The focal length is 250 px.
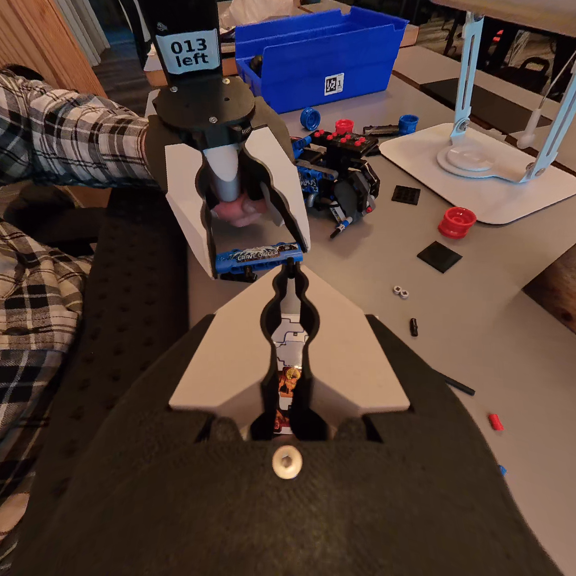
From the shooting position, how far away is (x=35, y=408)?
0.195 meters

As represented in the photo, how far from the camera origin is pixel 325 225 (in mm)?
307

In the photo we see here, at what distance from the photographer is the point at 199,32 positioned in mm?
164

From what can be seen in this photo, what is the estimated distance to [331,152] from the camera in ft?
0.831

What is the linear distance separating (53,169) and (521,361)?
540 millimetres

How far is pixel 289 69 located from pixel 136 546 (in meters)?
0.596

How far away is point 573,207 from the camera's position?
11.53 inches

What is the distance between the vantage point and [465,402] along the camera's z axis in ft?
0.598

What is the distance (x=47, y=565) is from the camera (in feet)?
0.131

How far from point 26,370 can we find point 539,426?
0.365m

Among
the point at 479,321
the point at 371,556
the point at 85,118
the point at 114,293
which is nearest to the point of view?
the point at 371,556

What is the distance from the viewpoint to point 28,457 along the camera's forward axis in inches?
7.50

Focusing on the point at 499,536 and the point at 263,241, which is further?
the point at 263,241

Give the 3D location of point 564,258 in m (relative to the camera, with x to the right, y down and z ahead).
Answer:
(0.219, -0.023, 0.194)

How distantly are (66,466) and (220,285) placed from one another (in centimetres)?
17.2

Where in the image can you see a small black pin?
(291, 263)

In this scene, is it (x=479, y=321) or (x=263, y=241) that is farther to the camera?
(x=263, y=241)

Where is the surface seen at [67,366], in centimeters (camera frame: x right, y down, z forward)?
(-17.8, 6.4, 20.1)
